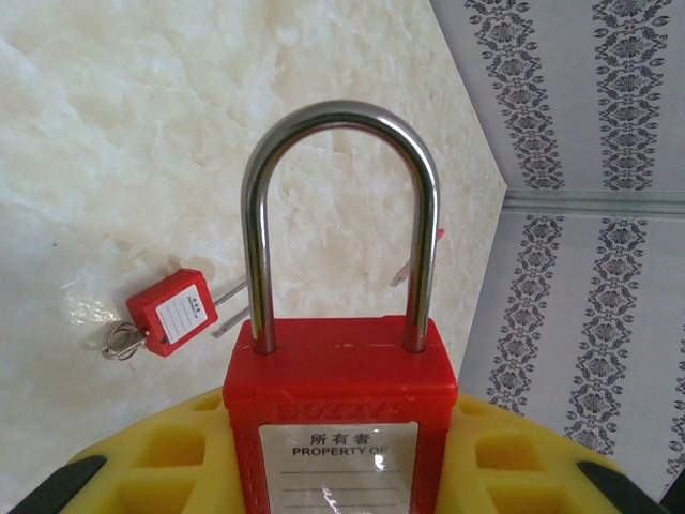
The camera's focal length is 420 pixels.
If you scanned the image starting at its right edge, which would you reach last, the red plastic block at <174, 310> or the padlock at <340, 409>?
the red plastic block
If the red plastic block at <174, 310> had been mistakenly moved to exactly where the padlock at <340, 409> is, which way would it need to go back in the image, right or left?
left
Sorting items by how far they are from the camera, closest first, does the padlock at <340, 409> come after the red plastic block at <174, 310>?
no
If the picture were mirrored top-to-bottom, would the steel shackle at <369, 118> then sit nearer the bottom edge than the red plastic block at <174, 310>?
yes
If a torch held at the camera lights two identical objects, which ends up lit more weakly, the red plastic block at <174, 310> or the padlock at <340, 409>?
the red plastic block
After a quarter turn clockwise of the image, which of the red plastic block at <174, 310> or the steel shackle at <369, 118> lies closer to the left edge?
the red plastic block
